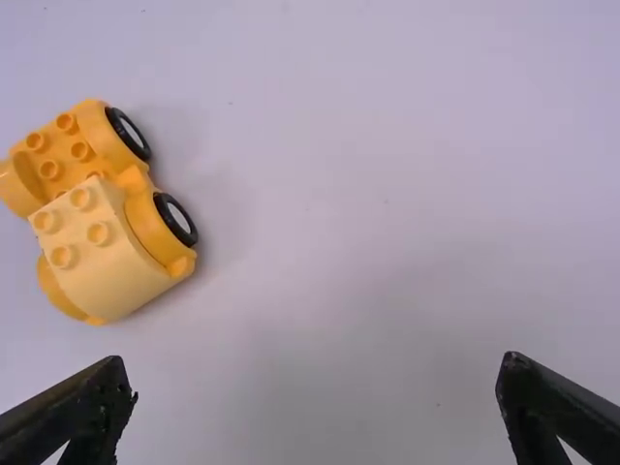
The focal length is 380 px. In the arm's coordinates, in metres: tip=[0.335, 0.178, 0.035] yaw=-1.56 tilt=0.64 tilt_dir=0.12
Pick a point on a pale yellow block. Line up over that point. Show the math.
Pale yellow block: at (102, 252)
Where the gripper would land: (328, 347)
Error right in the picture ~ -0.082 m
Error up in the picture ~ 0.038 m
Picture right, in the arm's axes = (cos(yaw), sin(yaw)) = (cos(-1.56), sin(-1.56)) = (0.011, -1.000)
Picture up, in the arm's axes = (-sin(yaw), cos(yaw)) = (1.000, 0.011)
Move = error right * picture right + error up * picture up = -0.082 * (0.011, -1.000) + 0.038 * (1.000, 0.011) = (0.037, 0.082) m
Target = tip + move = (0.335, 0.178) + (0.037, 0.082) = (0.372, 0.260) m
Length of the move = sqrt(0.037**2 + 0.082**2) = 0.090 m
Lined up to begin with (within 0.02 m)? 0.090 >= 0.02, so no
